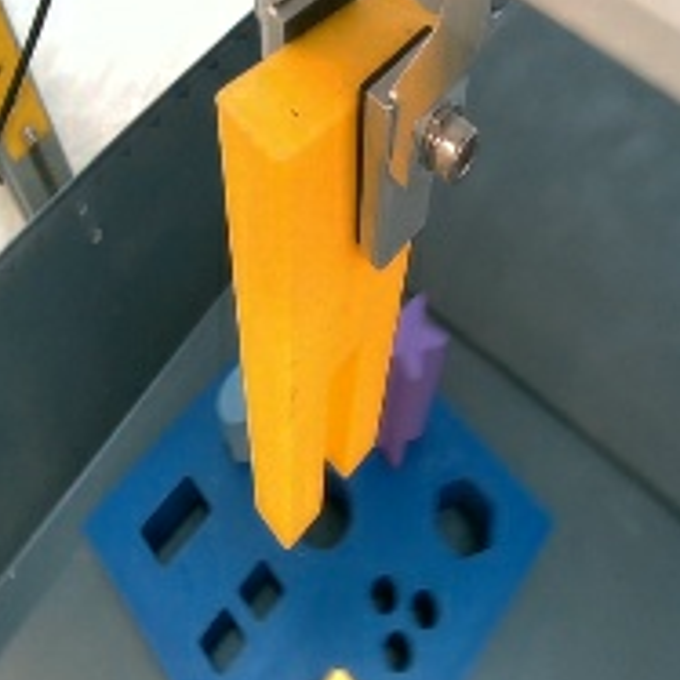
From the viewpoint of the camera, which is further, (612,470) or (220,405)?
(612,470)

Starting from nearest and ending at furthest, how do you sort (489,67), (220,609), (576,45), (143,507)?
(220,609) → (143,507) → (576,45) → (489,67)

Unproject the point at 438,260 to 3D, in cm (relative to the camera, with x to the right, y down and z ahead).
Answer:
(8.6, -5.3, 50.0)

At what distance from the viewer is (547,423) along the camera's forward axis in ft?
1.560

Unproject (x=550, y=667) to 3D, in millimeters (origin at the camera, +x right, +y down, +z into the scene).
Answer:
(146, 170, 405)

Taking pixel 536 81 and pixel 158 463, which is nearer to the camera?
pixel 158 463

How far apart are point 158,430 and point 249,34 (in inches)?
9.91

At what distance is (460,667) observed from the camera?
0.356 meters

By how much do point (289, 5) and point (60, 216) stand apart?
298 millimetres

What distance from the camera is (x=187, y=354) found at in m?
0.489

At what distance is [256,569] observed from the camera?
0.378m

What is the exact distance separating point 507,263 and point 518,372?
70 mm

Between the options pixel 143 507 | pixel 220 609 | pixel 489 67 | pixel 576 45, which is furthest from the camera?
pixel 489 67

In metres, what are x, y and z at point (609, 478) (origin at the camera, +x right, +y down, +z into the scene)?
(0.213, 0.082, 0.458)

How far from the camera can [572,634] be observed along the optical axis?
0.413 metres

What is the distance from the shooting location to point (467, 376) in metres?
0.490

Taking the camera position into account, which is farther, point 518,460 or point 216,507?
point 518,460

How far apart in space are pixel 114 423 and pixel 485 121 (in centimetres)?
35.6

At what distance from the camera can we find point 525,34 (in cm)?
44.1

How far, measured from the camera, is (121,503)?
1.273ft

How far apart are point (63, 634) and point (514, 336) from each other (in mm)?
384

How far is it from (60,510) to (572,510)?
396mm

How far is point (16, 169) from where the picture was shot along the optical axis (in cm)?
39.3
